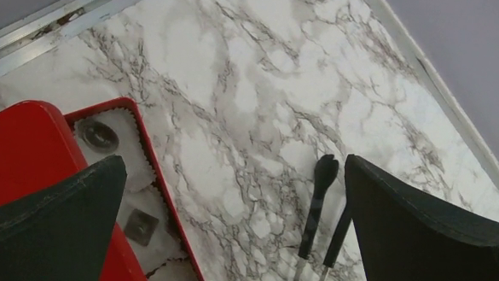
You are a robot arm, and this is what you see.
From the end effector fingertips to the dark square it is 24.7 cm.
